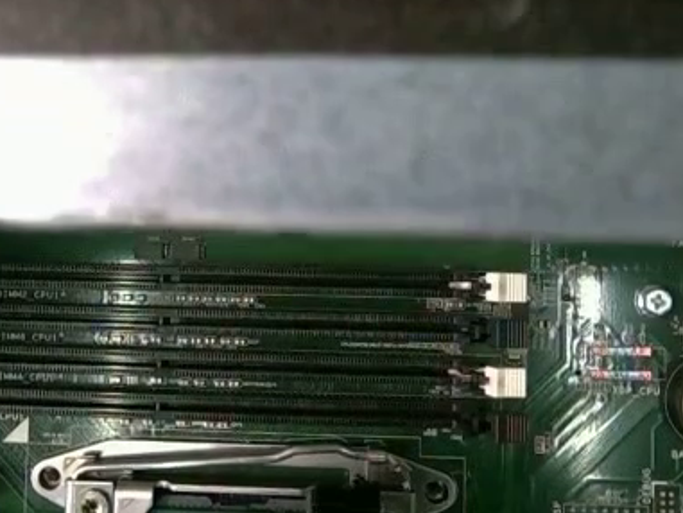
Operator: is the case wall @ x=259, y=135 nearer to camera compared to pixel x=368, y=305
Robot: Yes.
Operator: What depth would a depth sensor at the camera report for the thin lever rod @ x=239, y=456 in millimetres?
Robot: 172 millimetres.
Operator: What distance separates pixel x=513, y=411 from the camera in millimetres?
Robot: 175 millimetres.
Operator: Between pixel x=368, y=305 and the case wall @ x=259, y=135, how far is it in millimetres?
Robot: 148 millimetres.
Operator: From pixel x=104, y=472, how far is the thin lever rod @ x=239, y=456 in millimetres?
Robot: 33 millimetres.
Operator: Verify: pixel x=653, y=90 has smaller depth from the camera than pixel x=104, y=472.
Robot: Yes.
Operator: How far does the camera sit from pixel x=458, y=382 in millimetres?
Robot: 172 millimetres.
